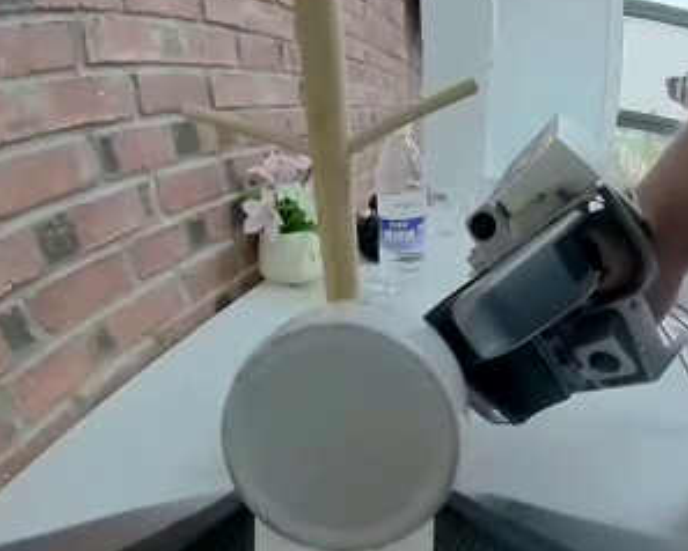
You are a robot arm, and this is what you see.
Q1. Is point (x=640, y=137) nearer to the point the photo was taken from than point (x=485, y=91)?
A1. Nope

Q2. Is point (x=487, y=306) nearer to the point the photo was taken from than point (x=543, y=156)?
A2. Yep

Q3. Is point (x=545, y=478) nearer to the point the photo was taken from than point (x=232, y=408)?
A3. Nope

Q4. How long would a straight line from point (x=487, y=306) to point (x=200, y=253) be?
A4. ~42.0 cm

